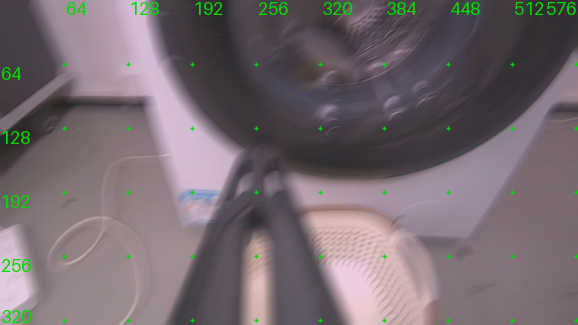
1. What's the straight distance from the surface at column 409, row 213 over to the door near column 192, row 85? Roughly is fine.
Approximately 47 centimeters.
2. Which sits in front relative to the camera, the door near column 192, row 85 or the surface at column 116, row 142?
The door near column 192, row 85.
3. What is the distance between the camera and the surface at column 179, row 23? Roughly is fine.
Approximately 34 centimeters.
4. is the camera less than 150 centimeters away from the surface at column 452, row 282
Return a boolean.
True
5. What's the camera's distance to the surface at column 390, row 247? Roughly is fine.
Approximately 53 centimeters.
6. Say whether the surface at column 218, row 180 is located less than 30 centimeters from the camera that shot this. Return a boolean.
False
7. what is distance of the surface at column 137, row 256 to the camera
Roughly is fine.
Approximately 64 centimeters.
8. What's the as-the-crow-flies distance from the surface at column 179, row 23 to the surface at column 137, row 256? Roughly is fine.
Approximately 52 centimeters.
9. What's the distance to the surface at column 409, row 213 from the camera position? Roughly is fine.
Approximately 60 centimeters.
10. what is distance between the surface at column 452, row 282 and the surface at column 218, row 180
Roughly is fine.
Approximately 50 centimeters.
